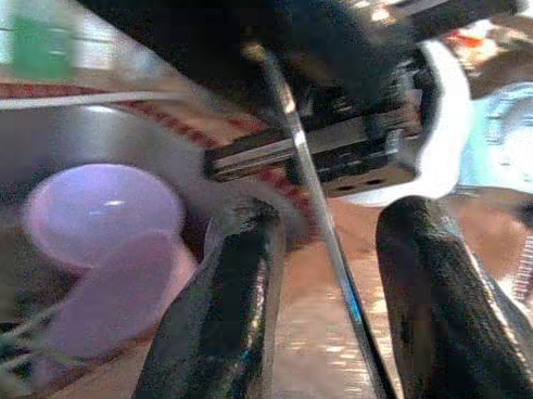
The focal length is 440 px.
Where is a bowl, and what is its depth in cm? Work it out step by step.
Position in the image: (92, 207)
Edges: (32, 239), (165, 183)
Size in pixels = sqrt((165 - 32)**2 + (239 - 183)**2) = 144 px
Real size ~ 14.6 cm
Distance = focal length * real size / size in pixels = 440 * 14.6 / 144 = 44.6 cm
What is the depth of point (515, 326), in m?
0.06
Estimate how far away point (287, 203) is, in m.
0.44
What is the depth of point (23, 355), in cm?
34.2
